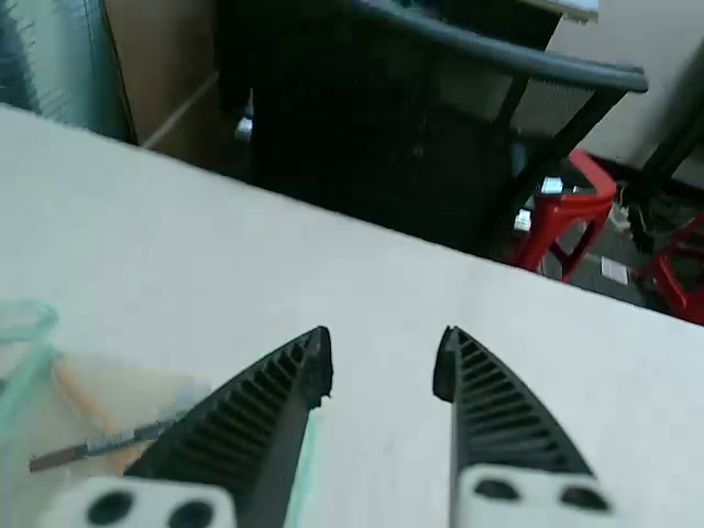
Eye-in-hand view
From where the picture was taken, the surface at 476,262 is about 21.2 inches away.
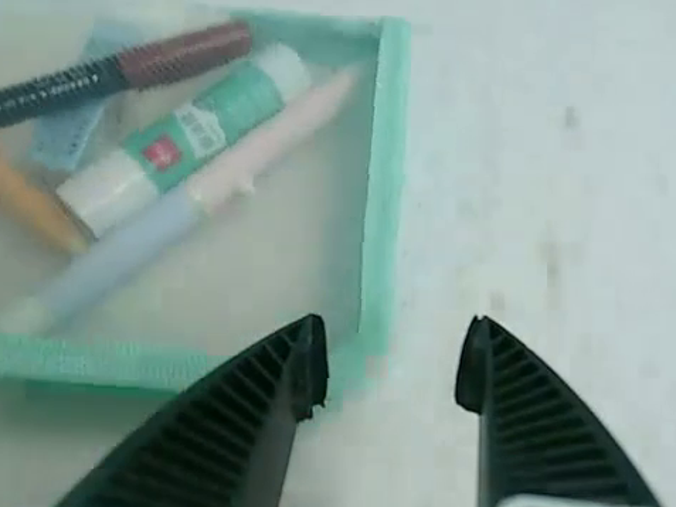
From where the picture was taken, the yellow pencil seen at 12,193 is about 8.6 inches away.
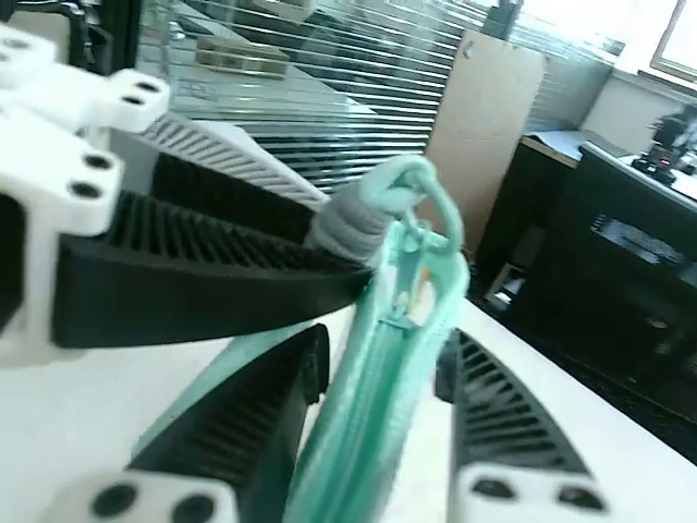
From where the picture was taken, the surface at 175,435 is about 3.5 inches away.
